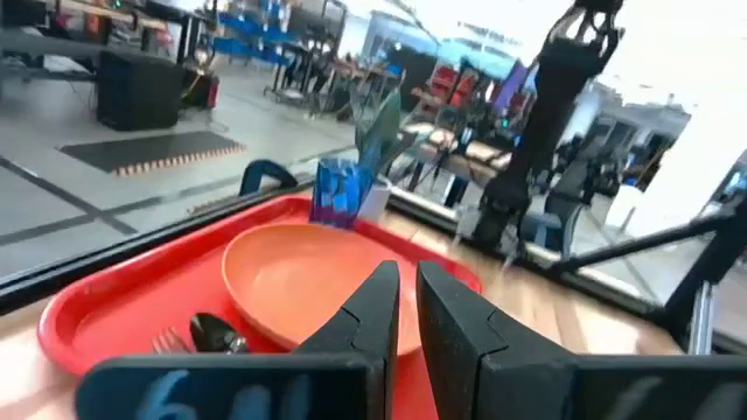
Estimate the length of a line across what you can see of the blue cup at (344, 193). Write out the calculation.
Physical size ≈ 7.6 cm
Edges: (314, 188), (365, 197)
Apparent size = √((365 - 314)² + (197 - 188)²) = 52 px
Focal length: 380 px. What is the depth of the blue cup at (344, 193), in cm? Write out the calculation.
Depth = focal length × physical size / apparent size = 380 × 7.6 / 52 = 55.5 cm
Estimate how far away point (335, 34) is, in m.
4.793
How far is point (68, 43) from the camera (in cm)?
303.0
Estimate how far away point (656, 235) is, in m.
0.669
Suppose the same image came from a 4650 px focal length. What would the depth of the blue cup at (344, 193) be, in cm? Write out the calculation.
Depth = focal length × physical size / apparent size = 4650 × 7.6 / 52 = 679.6 cm
